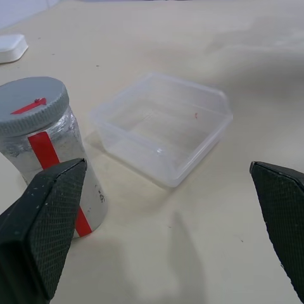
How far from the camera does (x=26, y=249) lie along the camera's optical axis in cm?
5.8

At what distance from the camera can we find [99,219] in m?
0.202

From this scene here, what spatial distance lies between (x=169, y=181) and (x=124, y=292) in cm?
9.7

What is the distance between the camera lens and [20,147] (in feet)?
0.445

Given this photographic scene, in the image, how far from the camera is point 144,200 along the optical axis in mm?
221

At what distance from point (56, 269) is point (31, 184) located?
0.025 m

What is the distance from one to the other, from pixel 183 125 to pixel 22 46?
392 mm

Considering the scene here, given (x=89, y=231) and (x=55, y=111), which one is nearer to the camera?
(x=55, y=111)

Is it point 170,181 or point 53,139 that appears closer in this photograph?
point 53,139

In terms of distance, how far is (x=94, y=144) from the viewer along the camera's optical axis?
0.279 metres

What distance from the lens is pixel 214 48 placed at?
17.32 inches

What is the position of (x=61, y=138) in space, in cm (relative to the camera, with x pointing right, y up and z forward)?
(-5.2, 0.8, 14.3)

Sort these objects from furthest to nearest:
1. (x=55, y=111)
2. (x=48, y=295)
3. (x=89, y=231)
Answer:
(x=89, y=231)
(x=55, y=111)
(x=48, y=295)

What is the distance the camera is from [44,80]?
154 millimetres

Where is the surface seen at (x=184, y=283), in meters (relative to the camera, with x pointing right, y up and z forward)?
(0.022, -0.090, 0.168)

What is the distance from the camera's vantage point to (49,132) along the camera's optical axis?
0.138 metres

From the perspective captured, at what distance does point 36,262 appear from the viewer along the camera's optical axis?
60 millimetres

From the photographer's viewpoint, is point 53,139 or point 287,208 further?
point 53,139

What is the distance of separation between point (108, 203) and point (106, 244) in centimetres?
4.0

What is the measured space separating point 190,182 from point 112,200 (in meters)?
0.073

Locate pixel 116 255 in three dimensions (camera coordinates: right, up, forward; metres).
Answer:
(-0.027, -0.078, 0.186)

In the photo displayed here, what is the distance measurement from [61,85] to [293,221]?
0.442ft

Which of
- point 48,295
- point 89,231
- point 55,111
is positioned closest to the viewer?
point 48,295
